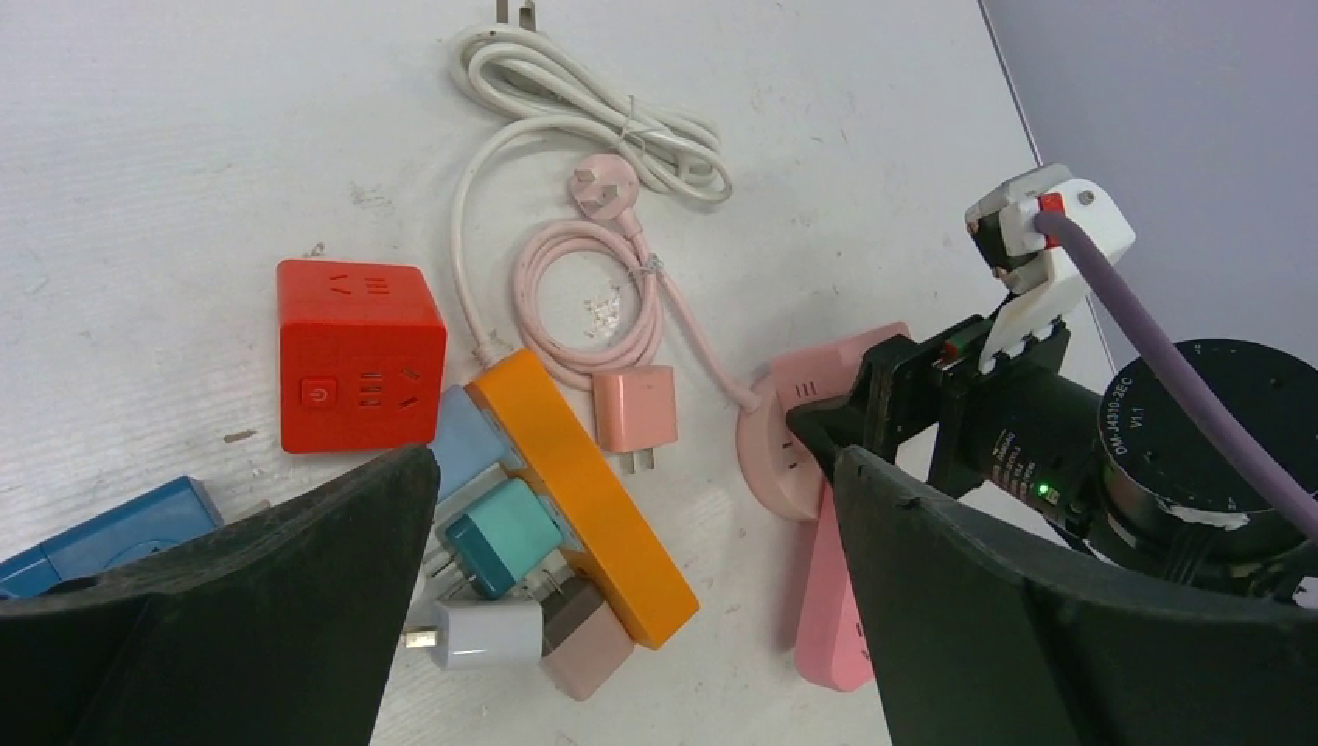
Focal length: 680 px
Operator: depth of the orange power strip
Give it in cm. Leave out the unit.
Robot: 32
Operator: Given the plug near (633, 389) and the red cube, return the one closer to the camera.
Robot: red cube
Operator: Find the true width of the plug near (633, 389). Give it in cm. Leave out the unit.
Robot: 4
